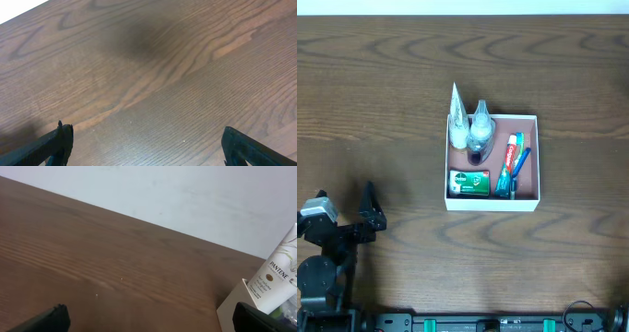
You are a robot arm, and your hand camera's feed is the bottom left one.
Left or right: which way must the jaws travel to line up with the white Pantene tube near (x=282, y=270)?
right
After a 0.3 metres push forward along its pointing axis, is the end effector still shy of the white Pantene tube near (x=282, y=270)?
no
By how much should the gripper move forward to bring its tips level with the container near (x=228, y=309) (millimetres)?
about 165 millimetres
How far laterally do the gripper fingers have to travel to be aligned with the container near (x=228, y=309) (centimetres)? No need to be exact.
right: 15 centimetres
